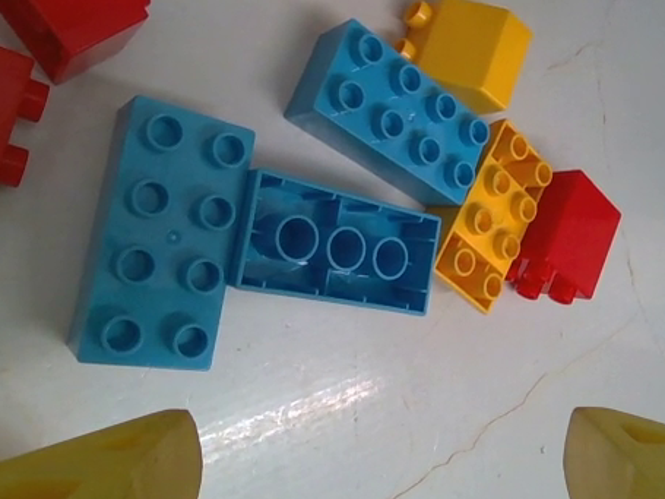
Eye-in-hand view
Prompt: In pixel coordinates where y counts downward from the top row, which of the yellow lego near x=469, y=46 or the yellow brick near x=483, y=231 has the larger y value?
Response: the yellow brick

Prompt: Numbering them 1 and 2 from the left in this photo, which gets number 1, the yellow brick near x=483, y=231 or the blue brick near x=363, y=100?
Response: the blue brick

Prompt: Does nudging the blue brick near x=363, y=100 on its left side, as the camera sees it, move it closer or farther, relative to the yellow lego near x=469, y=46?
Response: closer

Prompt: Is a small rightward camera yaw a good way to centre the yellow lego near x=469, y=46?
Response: yes

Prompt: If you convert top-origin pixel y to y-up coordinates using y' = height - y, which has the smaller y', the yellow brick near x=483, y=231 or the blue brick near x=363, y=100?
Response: the yellow brick

